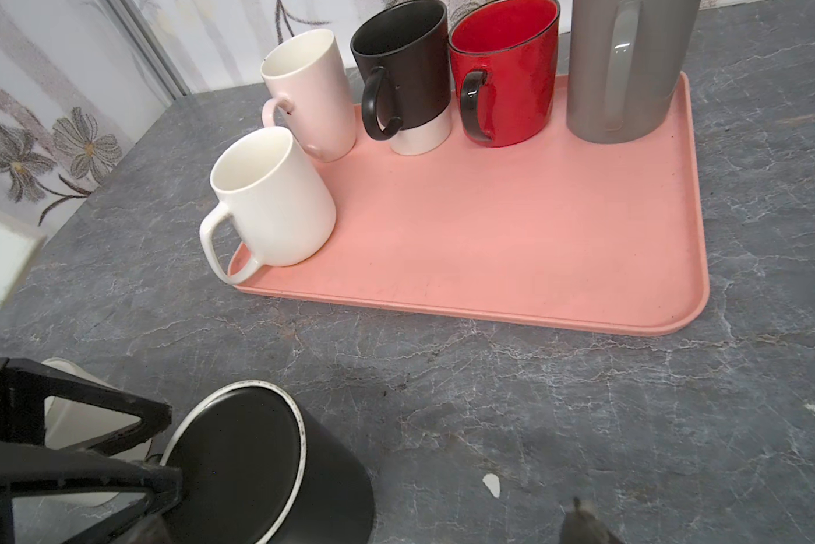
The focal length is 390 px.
Which sideways direction is toward the white mug seen at (x=276, y=202) for the gripper, left or right? left
Which way, up or down in the image, would the grey mug seen at (x=634, y=14) have to slide to end up at the pink tray seen at (x=548, y=231)? down
Measured directly from the gripper's fingertips, is the black mug seen at (x=404, y=102) at most 22 cm away? (yes/no) no
The black mug seen at (x=404, y=102) stays where it is. Does the grey mug seen at (x=634, y=14) need to be moved left or right to reach it? left
What lateral direction should the gripper take to approach the pink tray seen at (x=548, y=231)? right
The white mug seen at (x=276, y=202) remains still. In the picture, must the grey mug seen at (x=634, y=14) travel down or up to get to it? down
